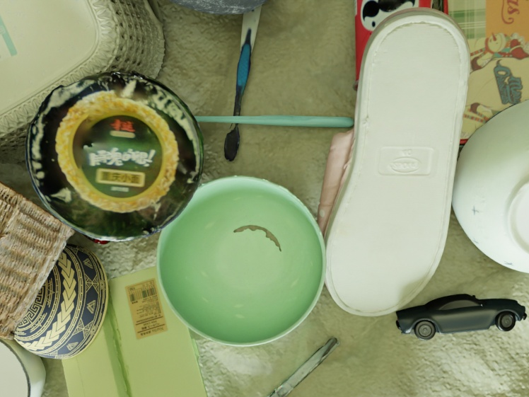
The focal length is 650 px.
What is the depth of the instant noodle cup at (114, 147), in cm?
56.2
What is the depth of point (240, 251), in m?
0.559
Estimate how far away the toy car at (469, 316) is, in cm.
58.6
